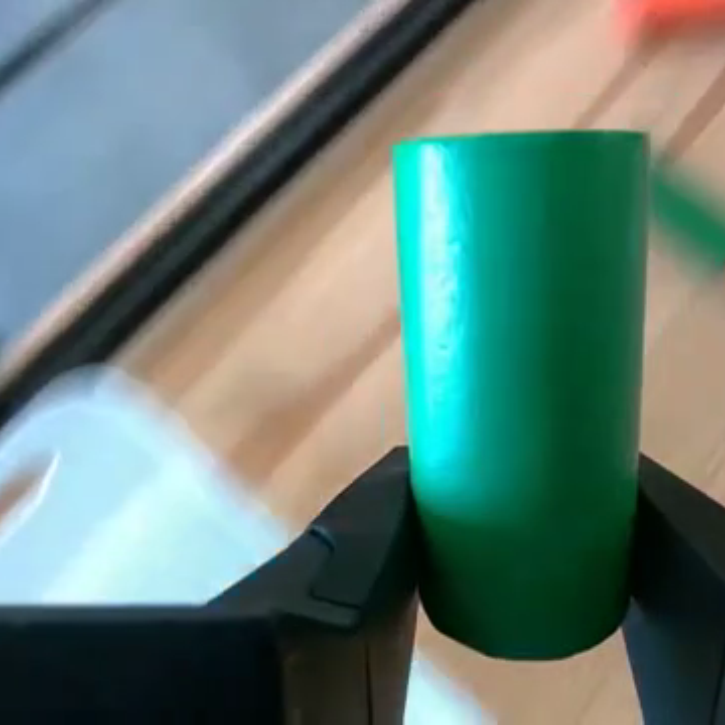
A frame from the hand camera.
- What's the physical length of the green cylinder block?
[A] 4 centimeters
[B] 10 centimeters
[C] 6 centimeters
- C
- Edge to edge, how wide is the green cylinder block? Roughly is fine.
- 3 centimeters.
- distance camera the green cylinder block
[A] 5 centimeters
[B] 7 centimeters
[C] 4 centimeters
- B
